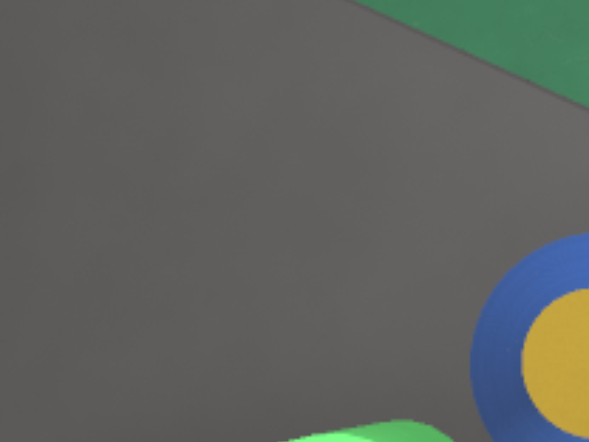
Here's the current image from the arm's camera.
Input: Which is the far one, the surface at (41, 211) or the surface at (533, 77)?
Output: The surface at (533, 77) is the more distant one.
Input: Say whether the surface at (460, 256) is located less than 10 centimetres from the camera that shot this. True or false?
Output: False.
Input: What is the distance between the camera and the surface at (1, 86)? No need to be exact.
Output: Approximately 40 centimetres.
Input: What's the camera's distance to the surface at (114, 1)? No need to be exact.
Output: Around 40 centimetres.
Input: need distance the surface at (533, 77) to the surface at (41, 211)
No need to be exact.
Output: ~86 centimetres
